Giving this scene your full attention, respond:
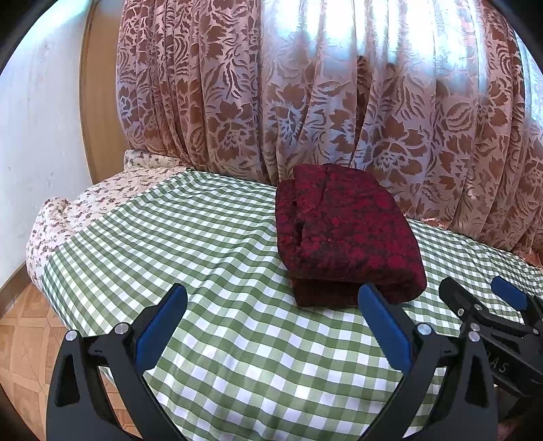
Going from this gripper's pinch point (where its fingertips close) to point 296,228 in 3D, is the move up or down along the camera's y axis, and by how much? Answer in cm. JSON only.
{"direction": "up", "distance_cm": 3.3}

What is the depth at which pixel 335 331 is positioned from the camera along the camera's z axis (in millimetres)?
227

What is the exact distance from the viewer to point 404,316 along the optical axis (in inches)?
2.83

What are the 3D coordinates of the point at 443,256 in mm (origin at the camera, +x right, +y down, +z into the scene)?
(392, 68, 349)

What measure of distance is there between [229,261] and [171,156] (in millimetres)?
619

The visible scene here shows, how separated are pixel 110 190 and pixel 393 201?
0.830 m

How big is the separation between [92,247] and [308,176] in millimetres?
461

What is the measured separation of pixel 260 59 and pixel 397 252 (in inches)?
20.82

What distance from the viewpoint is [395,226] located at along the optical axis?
24.9cm

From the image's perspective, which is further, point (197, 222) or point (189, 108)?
point (189, 108)

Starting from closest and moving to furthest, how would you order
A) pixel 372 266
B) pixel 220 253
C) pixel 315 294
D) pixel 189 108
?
pixel 372 266 < pixel 315 294 < pixel 220 253 < pixel 189 108

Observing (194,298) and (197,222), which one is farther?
(197,222)

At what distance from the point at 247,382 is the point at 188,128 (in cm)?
66.8

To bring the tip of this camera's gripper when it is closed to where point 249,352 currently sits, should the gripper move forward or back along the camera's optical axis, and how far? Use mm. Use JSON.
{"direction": "forward", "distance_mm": 69}

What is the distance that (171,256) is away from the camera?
343 mm

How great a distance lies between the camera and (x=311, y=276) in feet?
0.667

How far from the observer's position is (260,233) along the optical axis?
0.392 metres

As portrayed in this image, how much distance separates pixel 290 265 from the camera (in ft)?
0.701

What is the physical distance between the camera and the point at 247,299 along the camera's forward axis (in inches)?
10.28

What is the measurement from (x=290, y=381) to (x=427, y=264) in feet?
1.138

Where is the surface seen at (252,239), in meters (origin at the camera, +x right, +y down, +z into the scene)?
(-0.034, 0.022, 0.375)

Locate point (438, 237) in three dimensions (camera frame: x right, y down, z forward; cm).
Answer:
(43.1, 2.8, 40.8)

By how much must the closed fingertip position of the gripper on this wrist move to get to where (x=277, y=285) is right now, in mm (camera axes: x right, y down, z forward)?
(10, 49, 161)

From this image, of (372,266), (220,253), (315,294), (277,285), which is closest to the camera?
(372,266)

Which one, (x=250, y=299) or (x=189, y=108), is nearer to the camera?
(x=250, y=299)

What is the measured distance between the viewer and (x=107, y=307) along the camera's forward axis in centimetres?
21.9

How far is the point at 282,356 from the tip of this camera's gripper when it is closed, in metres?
0.127
